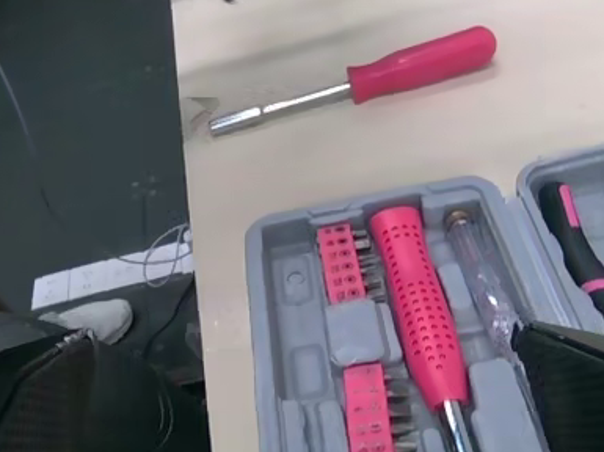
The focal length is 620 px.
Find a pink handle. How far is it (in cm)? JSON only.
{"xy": [457, 54], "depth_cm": 36.1}
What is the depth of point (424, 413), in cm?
24.5
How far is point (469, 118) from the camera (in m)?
0.35
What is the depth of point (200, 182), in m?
0.37
